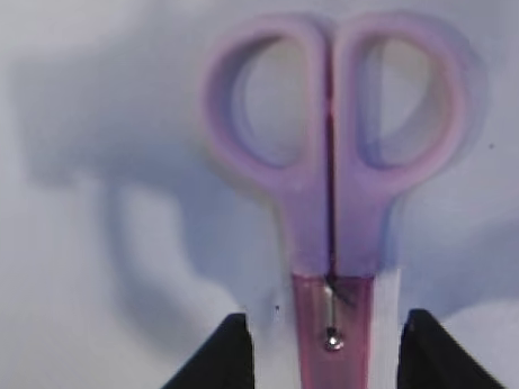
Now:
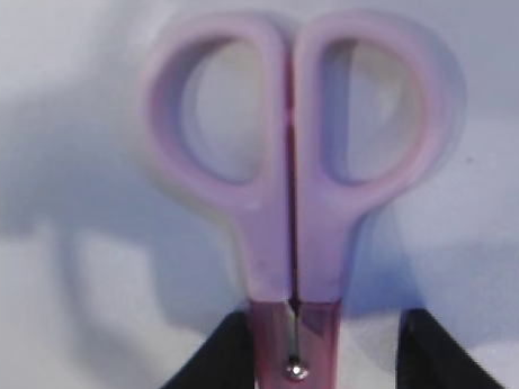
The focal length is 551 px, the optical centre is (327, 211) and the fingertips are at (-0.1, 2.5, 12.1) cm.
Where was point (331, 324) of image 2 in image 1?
[365, 299]
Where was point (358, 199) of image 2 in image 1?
[390, 183]
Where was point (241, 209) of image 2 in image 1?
[284, 191]
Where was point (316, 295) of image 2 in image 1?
[352, 270]
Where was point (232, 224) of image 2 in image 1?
[276, 204]
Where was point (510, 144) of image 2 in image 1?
out of view
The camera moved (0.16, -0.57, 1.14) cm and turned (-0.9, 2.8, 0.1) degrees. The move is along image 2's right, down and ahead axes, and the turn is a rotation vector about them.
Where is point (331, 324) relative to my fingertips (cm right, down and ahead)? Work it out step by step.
In image 1: (365, 299)
Lens distortion: small
Without the rotation = (365, 299) rotated by (0.9, -2.8, -0.1) degrees = (338, 290)
Parallax in y = 290 − 324 = -34 px
Pixels from centre = 290 − 211 = 79 px
Depth = (focal length × move down − pixels from centre × move ahead) ÷ parallax = (551 × (-0.57) − 79 × 1.14) ÷ (-34) = (-314.07 − 90.06) ÷ (-34) = -404.13 ÷ (-34) = 11.9 cm
Right of the camera = (x − centre x) × depth ÷ focal length = (331 − 327) × 11.9 ÷ 551 = 0.1 cm
Down from the camera = (y − centre y) × depth ÷ focal length = (324 − 211) × 11.9 ÷ 551 = 2.4 cm
Offset = (right, down, depth) − fingertips = (0.1, 2.4, 11.9) − (-0.1, 2.5, 12.1) = (0.2, -0.1, -0.2) cm
Between the fingers? yes
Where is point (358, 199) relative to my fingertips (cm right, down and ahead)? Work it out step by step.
In image 1: (390, 183)
Lens distortion: small
Without the rotation = (390, 183) rotated by (0.9, -2.8, -0.1) degrees = (363, 174)
Parallax in y = 174 − 199 = -25 px
Pixels from centre = 174 − 211 = -37 px
Depth = (focal length × move down − pixels from centre × move ahead) ÷ parallax = (551 × (-0.57) − (-37) × 1.14) ÷ (-25) = (-314.07 − (-42.18)) ÷ (-25) = -271.89 ÷ (-25) = 10.9 cm
Right of the camera = (x − centre x) × depth ÷ focal length = (358 − 327) × 10.9 ÷ 551 = 0.6 cm
Down from the camera = (y − centre y) × depth ÷ focal length = (199 − 211) × 10.9 ÷ 551 = -0.2 cm
Offset = (right, down, depth) − fingertips = (0.6, -0.2, 10.9) − (-0.1, 2.5, 12.1) = (0.7, -2.7, -1.2) cm
Between the fingers? no
